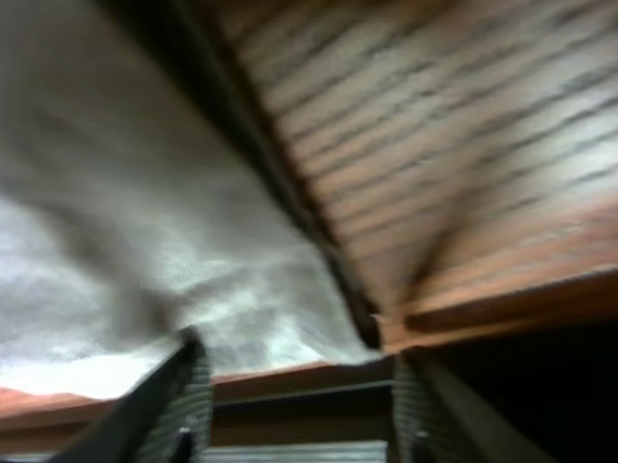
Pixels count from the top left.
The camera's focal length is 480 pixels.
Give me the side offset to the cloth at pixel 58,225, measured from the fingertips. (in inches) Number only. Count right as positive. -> -1.3
